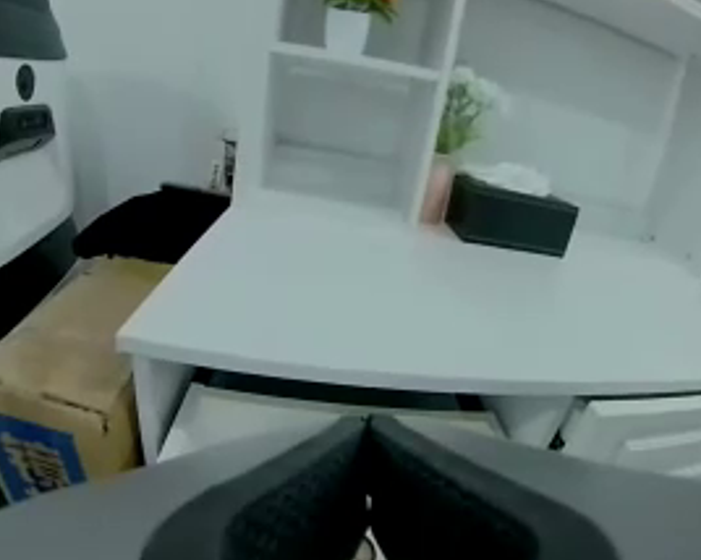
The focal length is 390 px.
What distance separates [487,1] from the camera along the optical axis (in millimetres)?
671

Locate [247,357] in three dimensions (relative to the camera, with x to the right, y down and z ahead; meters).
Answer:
(-0.076, 0.058, 0.287)

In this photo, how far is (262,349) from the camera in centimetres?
29.7

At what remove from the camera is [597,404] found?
314 millimetres

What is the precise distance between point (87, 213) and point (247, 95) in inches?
23.08

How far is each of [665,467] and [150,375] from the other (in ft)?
1.802

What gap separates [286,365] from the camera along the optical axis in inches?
11.43

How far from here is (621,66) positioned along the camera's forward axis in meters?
0.730

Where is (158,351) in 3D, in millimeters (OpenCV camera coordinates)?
(-143, 56, 281)

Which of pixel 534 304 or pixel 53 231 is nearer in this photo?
pixel 534 304

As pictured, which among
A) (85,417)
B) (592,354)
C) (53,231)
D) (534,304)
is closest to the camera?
(85,417)

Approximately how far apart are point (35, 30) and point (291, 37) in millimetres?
436

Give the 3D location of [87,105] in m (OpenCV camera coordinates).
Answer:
(-0.591, -0.373, 0.736)

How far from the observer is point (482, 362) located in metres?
0.325

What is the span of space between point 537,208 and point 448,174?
167mm

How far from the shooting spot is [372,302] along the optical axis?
397 mm

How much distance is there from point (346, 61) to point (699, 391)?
24.17 inches

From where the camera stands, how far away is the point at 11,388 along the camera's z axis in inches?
11.19

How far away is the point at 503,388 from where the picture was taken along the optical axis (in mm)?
309

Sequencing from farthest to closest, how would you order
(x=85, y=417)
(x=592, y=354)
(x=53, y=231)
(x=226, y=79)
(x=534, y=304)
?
(x=226, y=79) > (x=53, y=231) > (x=534, y=304) > (x=592, y=354) > (x=85, y=417)

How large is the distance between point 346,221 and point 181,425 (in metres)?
0.384

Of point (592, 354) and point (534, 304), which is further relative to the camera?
point (534, 304)
